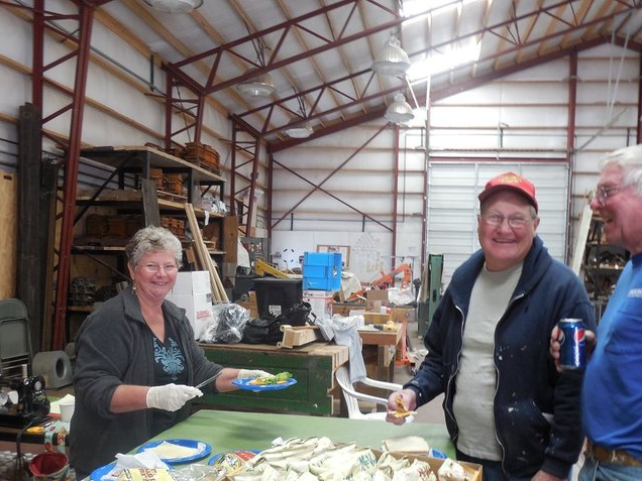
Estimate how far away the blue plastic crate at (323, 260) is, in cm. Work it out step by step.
Edges: (303, 259), (342, 259)
Real size ≈ 34.6 cm
Size in the image = 342 - 303 = 39 px
Focal length ≈ 550 px
Depth = focal length × real size / size in the image = 550 × 34.6 / 39 = 487.9 cm
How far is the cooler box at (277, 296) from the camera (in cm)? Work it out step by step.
Edges: (253, 289), (302, 289)
Real size ≈ 34.8 cm
Size in the image = 302 - 253 = 49 px
Depth = focal length × real size / size in the image = 550 × 34.8 / 49 = 390.6 cm
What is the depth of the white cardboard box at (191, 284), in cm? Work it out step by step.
Edges: (172, 290), (211, 288)
Real size ≈ 26.4 cm
Size in the image = √((211 - 172)² + (290 - 288)²) = 39 px
Depth = focal length × real size / size in the image = 550 × 26.4 / 39 = 372.3 cm
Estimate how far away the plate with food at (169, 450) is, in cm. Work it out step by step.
Edges: (135, 452), (211, 448)
Real size ≈ 25.0 cm
Size in the image = √((211 - 135)² + (452 - 448)²) = 76 px
Depth = focal length × real size / size in the image = 550 × 25.0 / 76 = 180.9 cm
